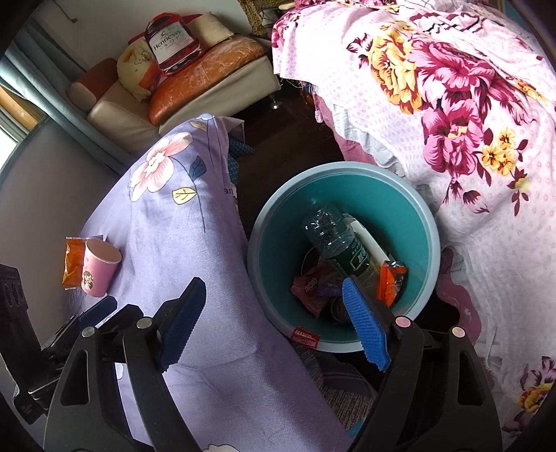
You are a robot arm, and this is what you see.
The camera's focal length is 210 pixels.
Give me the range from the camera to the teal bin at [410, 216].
238 millimetres
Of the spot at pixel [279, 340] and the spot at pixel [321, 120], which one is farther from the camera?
the spot at pixel [321, 120]
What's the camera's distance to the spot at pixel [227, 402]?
152 millimetres
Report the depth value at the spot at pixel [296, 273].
367 millimetres
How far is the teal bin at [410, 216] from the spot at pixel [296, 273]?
213 millimetres
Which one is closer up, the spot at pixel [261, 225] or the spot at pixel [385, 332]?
the spot at pixel [385, 332]
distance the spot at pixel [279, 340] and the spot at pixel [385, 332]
150 millimetres
